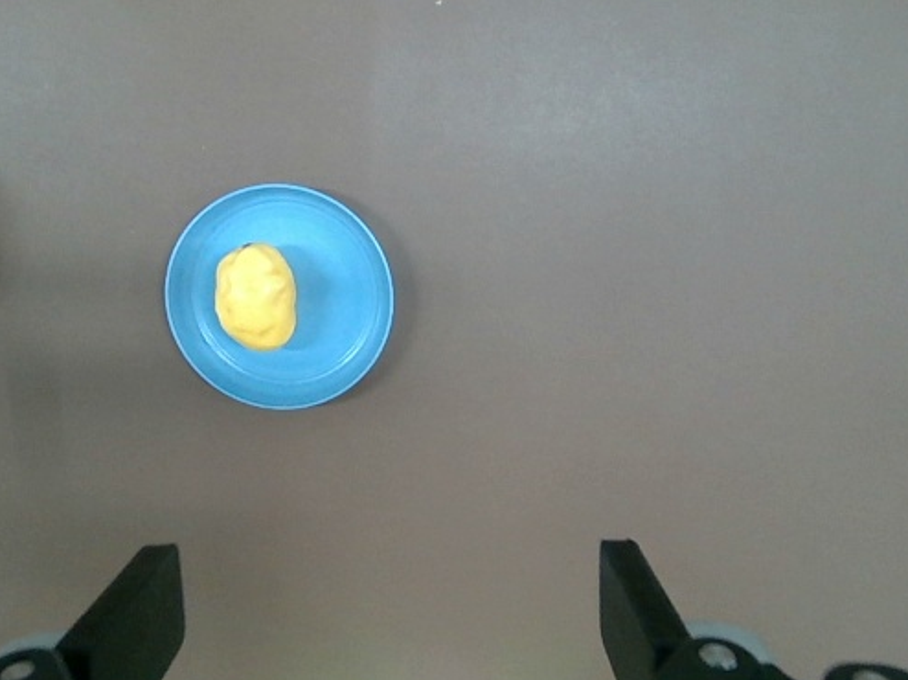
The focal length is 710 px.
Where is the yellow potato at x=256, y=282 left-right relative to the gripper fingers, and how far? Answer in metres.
My estimate is 0.133 metres to the left.
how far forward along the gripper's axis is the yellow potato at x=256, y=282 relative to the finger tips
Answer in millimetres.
420 millimetres ahead.
